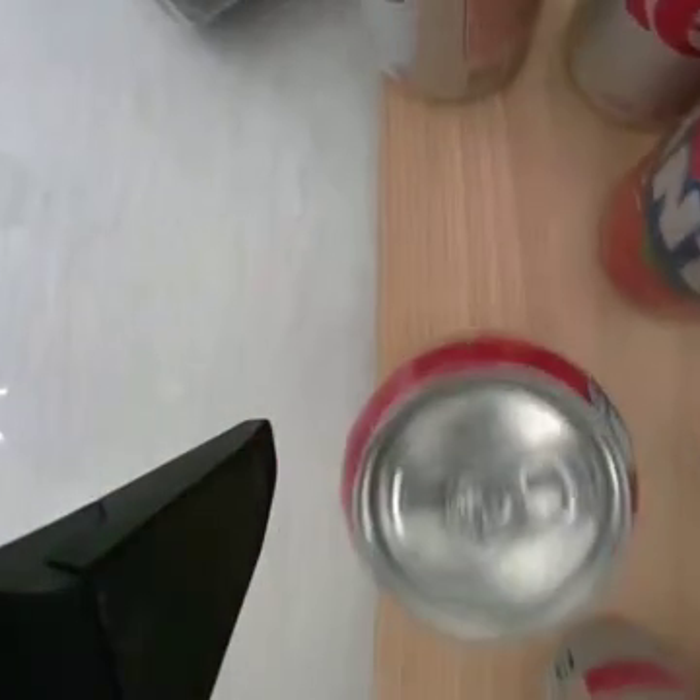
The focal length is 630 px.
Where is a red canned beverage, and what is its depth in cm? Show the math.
Pixel: (489, 469)
Endpoints: (343, 488), (630, 488)
Span in the image = 630 - 343 = 287 px
Physical span ≈ 5.8 cm
Depth = focal length × physical span / span in the image = 630 × 5.8 / 287 = 12.7 cm
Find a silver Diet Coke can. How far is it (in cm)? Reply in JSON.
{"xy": [654, 47], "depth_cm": 17.4}
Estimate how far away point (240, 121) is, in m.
0.291
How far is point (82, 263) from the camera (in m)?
0.296
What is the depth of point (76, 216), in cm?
29.5
